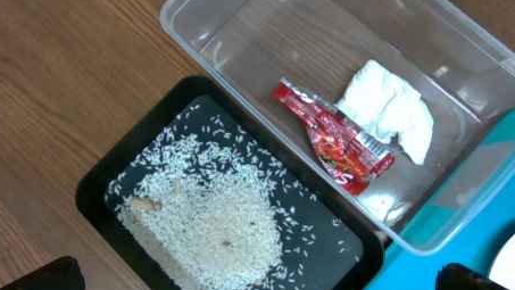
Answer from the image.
[request] For grasp planning: is the width of the white napkin at (380,102) more than 100 mm?
[reply] no
[request] Vertically in the image, from the red wrapper to the white napkin at (380,102): up or down?
[reply] up
